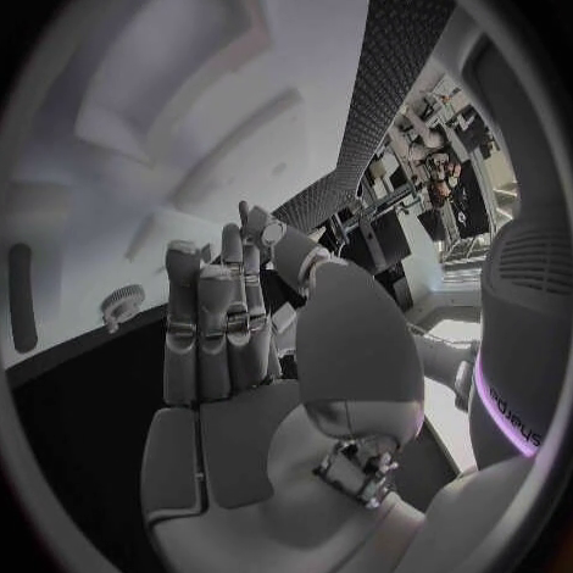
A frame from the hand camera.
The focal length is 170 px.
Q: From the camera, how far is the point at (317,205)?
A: About 0.366 metres from the camera.
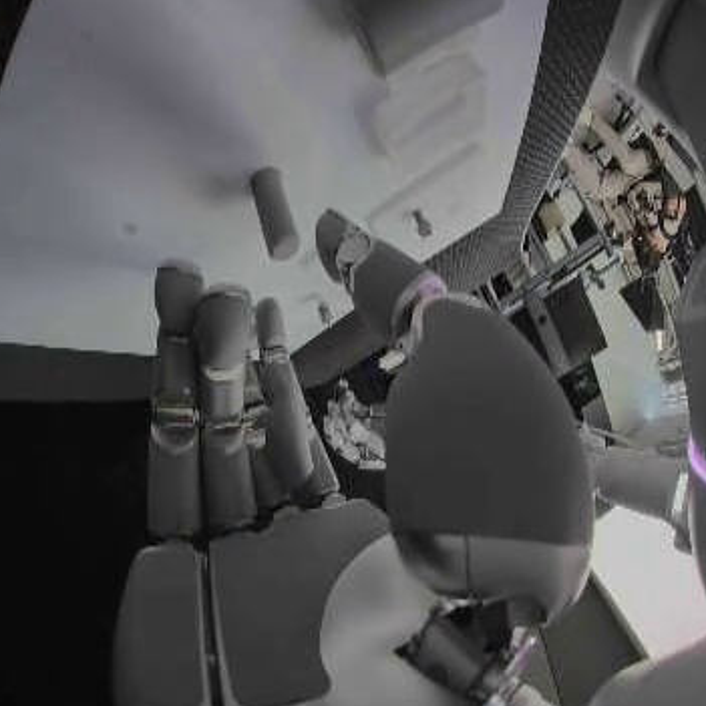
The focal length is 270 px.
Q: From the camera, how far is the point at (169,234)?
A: About 0.133 metres from the camera.
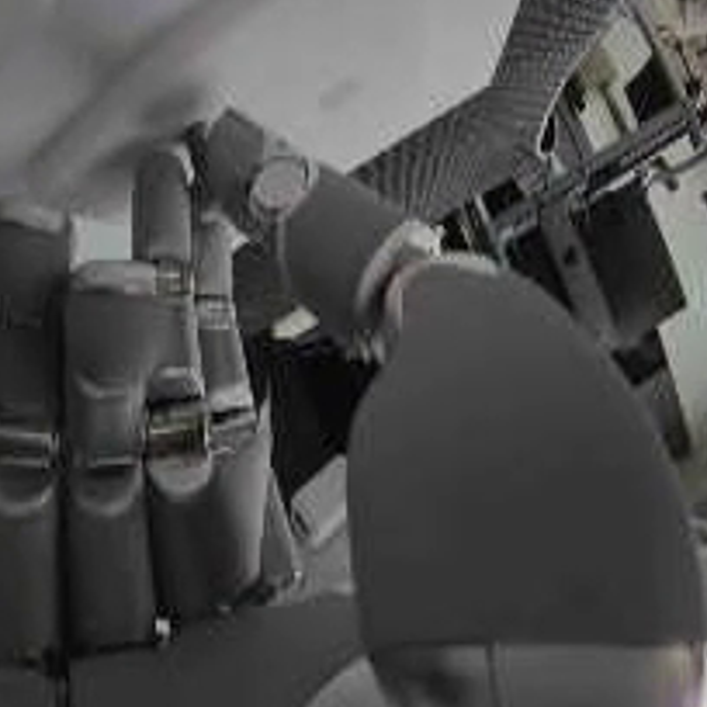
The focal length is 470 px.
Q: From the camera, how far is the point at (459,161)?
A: About 0.369 metres from the camera.
